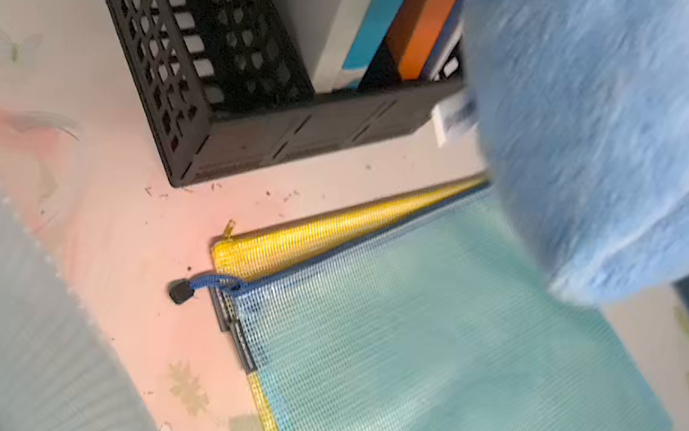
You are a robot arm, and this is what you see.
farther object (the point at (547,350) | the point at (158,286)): point at (547,350)
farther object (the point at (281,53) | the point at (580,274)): point at (281,53)
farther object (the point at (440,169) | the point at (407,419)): point at (440,169)
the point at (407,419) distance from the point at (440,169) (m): 0.219
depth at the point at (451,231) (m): 0.530
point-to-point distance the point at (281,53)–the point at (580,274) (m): 0.270
